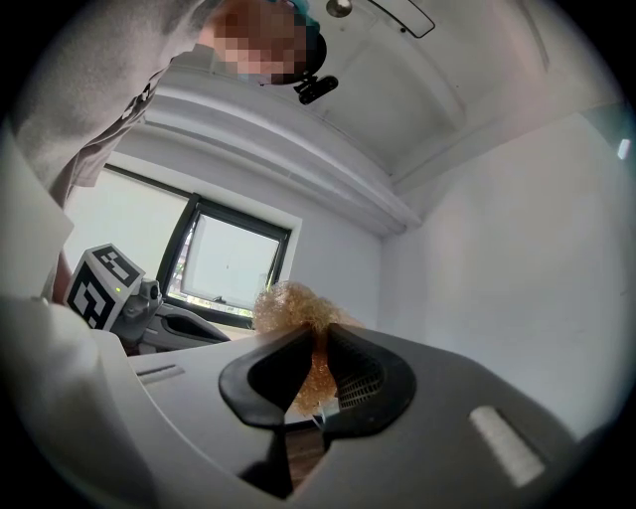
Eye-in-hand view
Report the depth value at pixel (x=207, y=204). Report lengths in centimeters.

104.5 cm

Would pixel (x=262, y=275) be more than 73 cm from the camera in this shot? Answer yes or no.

yes

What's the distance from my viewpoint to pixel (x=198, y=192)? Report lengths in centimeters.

96.9 cm

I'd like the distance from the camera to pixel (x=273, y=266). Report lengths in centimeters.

132.7 cm

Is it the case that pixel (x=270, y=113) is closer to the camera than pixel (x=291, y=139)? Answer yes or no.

no

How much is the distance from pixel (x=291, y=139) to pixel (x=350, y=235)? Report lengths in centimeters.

92.9 cm

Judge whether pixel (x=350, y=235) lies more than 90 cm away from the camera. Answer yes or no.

yes

